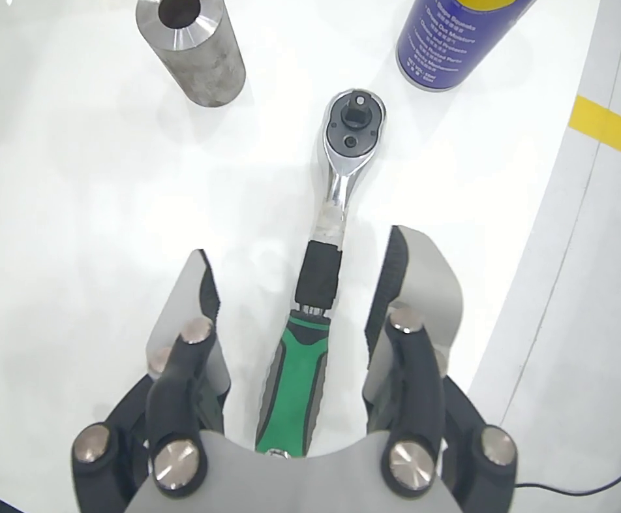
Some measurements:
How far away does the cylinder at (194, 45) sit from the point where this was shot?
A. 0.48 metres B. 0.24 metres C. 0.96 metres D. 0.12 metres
D. 0.12 metres
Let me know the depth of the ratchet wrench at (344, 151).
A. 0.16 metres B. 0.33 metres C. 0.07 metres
A. 0.16 metres
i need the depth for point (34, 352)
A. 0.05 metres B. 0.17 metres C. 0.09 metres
B. 0.17 metres
